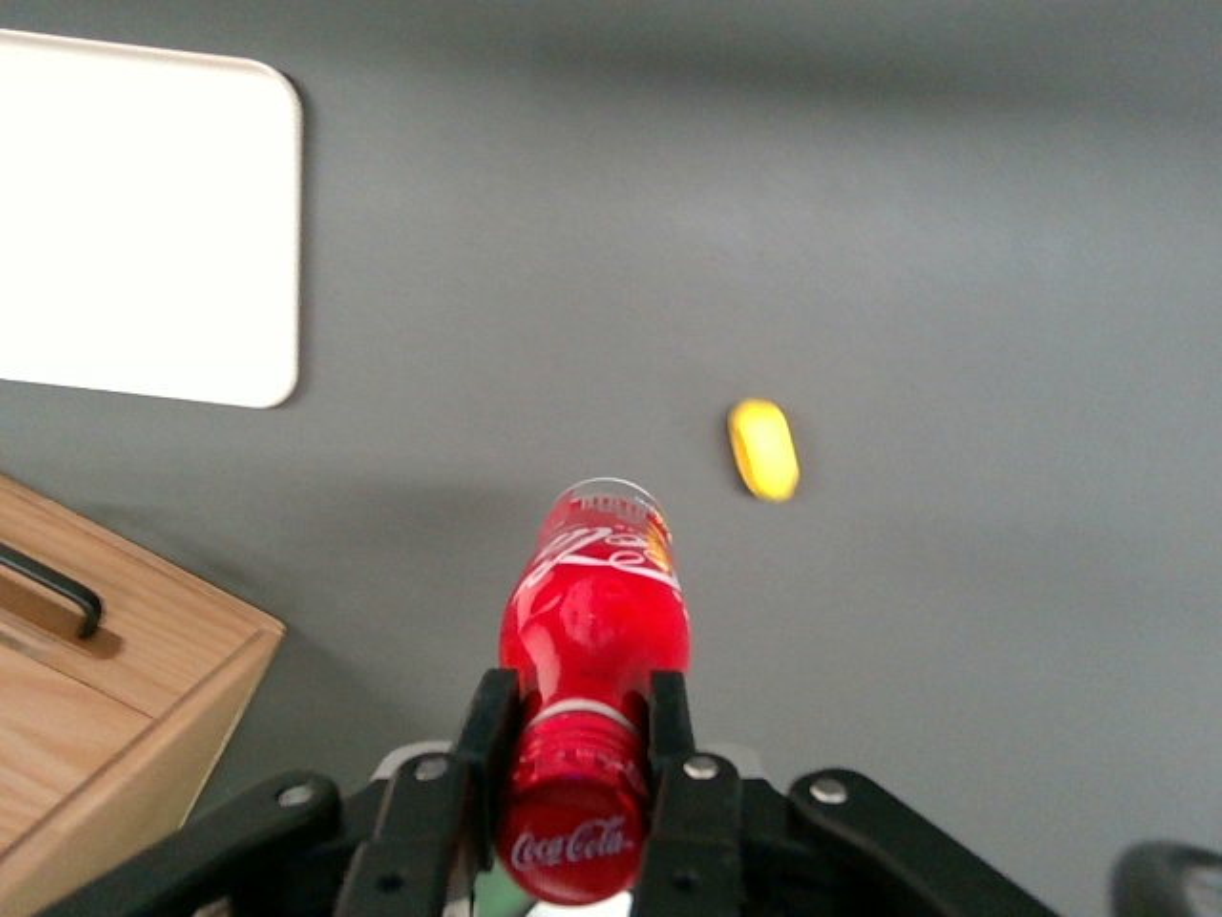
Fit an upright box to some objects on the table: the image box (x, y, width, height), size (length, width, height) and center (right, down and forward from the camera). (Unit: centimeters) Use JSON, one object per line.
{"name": "yellow oblong object", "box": [727, 399, 73, 103], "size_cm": [8.1, 4.6, 4.6], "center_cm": [12.4, -0.8, 60.3]}

